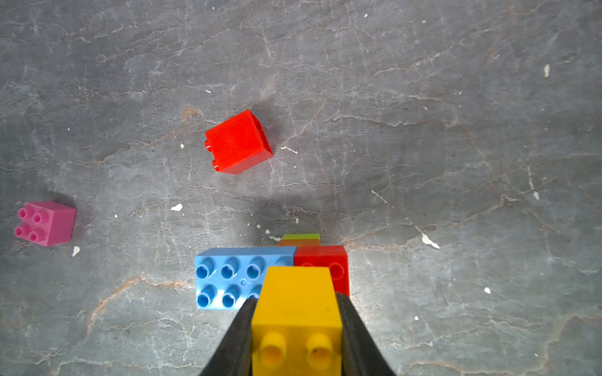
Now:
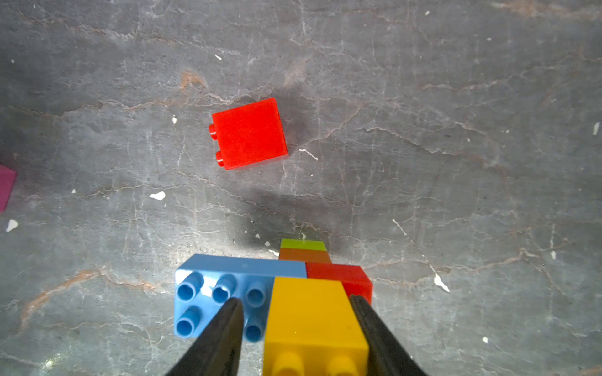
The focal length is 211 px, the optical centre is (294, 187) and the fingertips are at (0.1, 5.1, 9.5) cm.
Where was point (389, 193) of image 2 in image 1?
[364, 169]
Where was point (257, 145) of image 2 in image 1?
[241, 147]
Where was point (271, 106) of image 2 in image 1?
[247, 115]
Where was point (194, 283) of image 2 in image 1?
[208, 265]
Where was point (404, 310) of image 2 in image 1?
[399, 273]
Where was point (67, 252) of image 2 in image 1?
[115, 265]
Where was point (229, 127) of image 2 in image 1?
[218, 139]
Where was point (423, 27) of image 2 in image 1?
[365, 27]
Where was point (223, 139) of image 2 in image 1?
[215, 150]
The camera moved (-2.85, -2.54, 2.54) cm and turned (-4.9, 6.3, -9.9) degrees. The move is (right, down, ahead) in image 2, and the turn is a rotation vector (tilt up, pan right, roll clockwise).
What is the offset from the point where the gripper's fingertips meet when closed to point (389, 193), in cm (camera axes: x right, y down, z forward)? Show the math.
Same point in image 1: (364, 169)
Lens distortion: small
With the camera's turn undone = (364, 169) rotated by (4.9, -6.3, 9.9) degrees = (343, 162)
Shift in x = 343 − 389 = -46 px
Pixels from centre = 343 − 294 = 49 px
Depth = (focal length × move right − pixels from centre × move ahead) / shift = (211 × (-2.85) − 49 × 2.54) / (-46) = (-601.35 − 124.46) / (-46) = -725.81 / (-46) = 15.8 cm
Right of the camera = (x − centre x) × depth / focal length = (389 − 294) × 15.8 / 211 = 7.1 cm
Down from the camera = (y − centre y) × depth / focal length = (193 − 187) × 15.8 / 211 = 0.4 cm
Offset = (right, down, depth) − fingertips = (7.1, 0.4, 15.8) − (0.1, 5.1, 9.5) = (7.0, -4.7, 6.3) cm
Would the fingertips close on that exact spot? no
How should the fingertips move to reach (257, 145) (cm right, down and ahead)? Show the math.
Same point in image 1: (241, 147)
Lens distortion: small
With the camera's turn undone = (241, 147) rotated by (4.9, -6.3, 9.9) degrees = (224, 115)
Shift in x = 224 − 257 = -33 px
Pixels from centre = 224 − 294 = -70 px
Depth = (focal length × move right − pixels from centre × move ahead) / shift = (211 × (-2.85) − (-70) × 2.54) / (-33) = (-601.35 − (-177.8)) / (-33) = -423.55 / (-33) = 12.8 cm
Right of the camera ≈ -2.3 cm
Down from the camera ≈ -2.4 cm
Offset = (right, down, depth) − fingertips = (-2.3, -2.4, 12.8) − (0.1, 5.1, 9.5) = (-2.4, -7.5, 3.3) cm
Would the fingertips close on that exact spot? no
